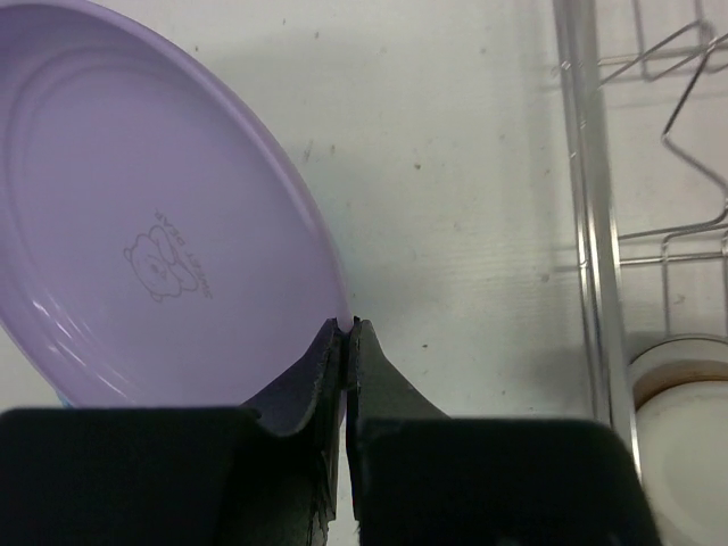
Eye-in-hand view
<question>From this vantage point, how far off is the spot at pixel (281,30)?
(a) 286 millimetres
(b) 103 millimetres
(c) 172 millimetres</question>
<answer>a</answer>
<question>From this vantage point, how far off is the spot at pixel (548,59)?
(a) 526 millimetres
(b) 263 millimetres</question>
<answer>b</answer>
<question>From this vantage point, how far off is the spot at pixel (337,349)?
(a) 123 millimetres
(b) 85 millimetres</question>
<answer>a</answer>
